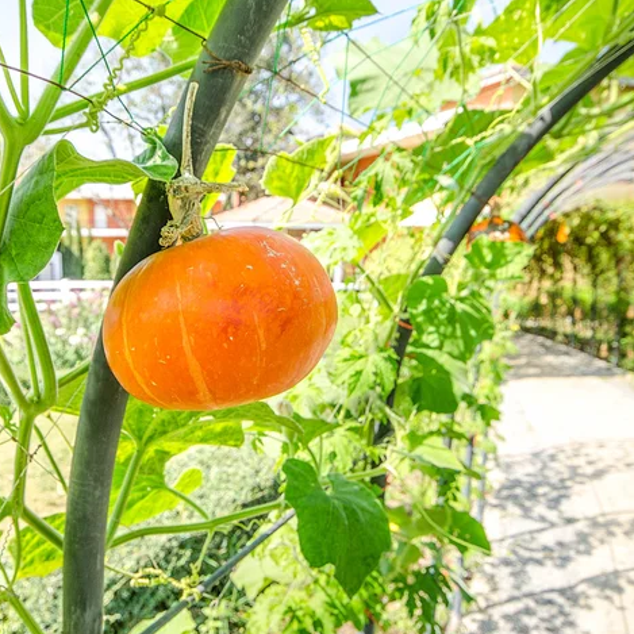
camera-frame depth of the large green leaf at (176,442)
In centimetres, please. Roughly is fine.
Approximately 75 centimetres

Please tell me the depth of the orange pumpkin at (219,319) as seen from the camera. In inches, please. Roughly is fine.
Approximately 19 inches

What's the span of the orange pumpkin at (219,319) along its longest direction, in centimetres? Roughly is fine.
Approximately 16 centimetres

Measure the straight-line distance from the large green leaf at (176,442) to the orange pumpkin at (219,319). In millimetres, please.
Approximately 315 millimetres

